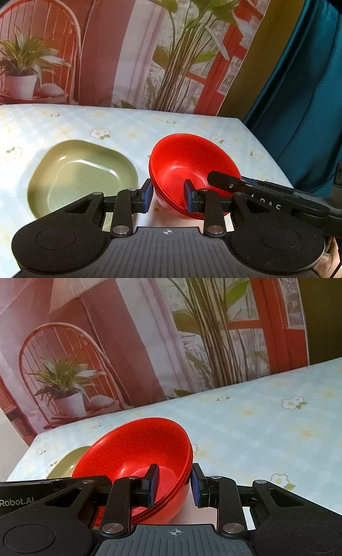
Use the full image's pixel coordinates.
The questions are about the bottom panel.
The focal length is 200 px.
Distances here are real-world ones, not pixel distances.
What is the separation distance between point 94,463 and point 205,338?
0.367 m

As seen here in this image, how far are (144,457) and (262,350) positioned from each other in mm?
369

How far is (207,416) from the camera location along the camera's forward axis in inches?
14.15

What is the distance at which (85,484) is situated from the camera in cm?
8.5

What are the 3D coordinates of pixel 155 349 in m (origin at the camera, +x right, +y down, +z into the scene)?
(-0.039, -0.165, 0.484)

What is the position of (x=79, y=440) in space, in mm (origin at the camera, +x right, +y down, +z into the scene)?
(-224, 56, 464)

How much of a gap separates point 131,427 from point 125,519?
149 millimetres

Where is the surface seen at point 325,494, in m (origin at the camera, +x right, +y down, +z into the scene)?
(0.164, 0.082, 0.161)

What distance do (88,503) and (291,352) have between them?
1.610ft

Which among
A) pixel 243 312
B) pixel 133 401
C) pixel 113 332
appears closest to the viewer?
pixel 243 312

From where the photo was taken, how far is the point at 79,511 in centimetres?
6.3

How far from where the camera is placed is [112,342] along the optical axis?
0.486 metres

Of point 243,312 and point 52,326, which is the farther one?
point 52,326

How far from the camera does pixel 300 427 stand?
9.89 inches

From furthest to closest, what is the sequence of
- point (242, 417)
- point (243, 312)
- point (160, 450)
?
1. point (243, 312)
2. point (242, 417)
3. point (160, 450)

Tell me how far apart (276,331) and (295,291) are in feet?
0.356

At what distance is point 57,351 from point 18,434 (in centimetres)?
67.7

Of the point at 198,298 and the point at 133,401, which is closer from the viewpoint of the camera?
the point at 198,298

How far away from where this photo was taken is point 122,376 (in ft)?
1.798

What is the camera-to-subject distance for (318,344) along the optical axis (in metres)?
0.373

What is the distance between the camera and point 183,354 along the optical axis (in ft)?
1.559

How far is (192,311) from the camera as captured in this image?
40.7cm

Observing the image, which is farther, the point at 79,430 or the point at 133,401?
the point at 133,401
